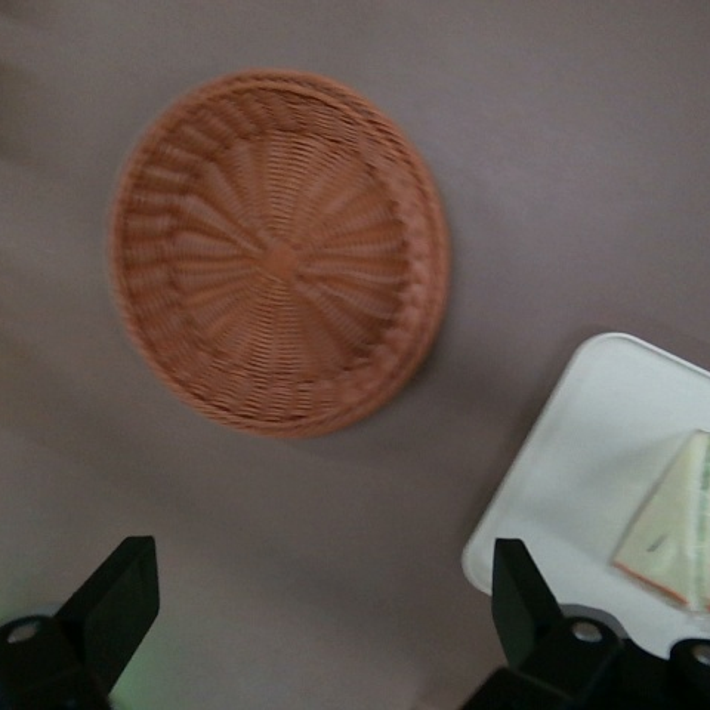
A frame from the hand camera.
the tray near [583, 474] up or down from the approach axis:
Down.
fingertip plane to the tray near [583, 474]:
12.5in.
